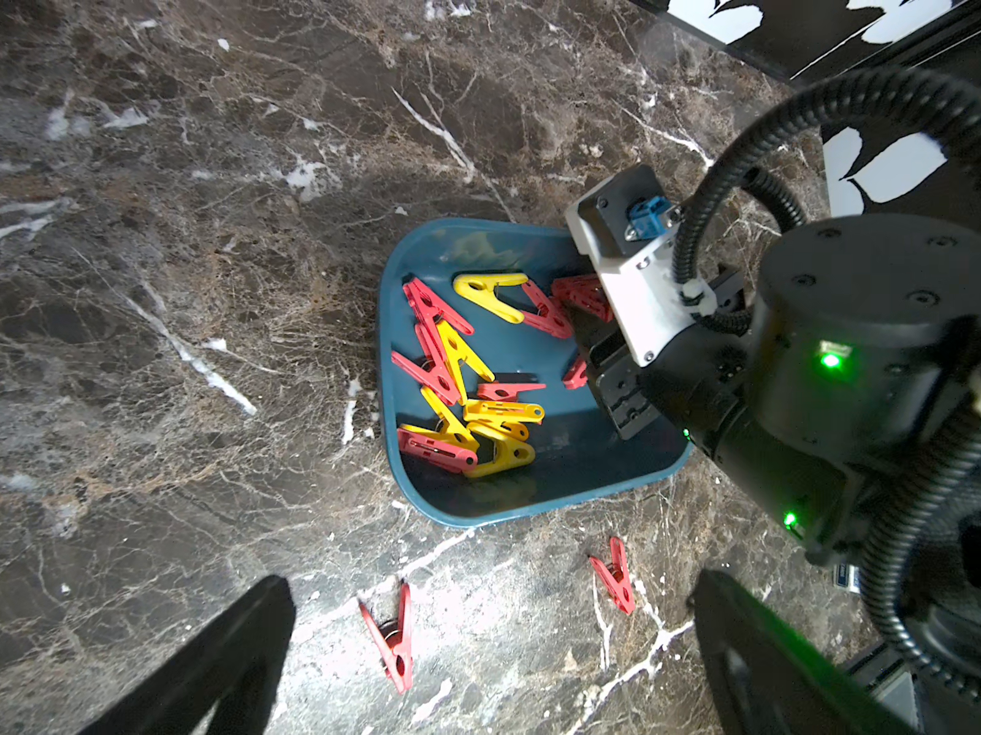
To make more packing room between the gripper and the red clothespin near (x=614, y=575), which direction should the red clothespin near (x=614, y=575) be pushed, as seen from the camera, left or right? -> right
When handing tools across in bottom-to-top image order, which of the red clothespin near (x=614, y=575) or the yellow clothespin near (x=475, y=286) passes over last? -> the yellow clothespin
